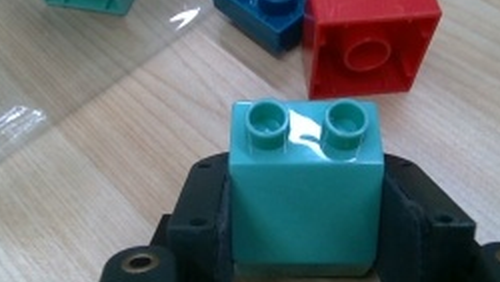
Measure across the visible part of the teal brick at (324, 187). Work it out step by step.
Real span ≈ 2.8 cm
Endpoints: (233, 187), (381, 187)
Span in the image = 381 - 233 = 148 px
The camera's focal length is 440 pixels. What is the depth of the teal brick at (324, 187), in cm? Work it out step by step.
Distance = focal length * real span / span in the image = 440 * 2.8 / 148 = 8.3 cm
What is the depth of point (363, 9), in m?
0.108
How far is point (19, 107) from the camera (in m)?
0.136
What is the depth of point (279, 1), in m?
0.136
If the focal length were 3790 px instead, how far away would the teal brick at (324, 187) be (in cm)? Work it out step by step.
Distance = focal length * real span / span in the image = 3790 * 2.8 / 148 = 71.7 cm
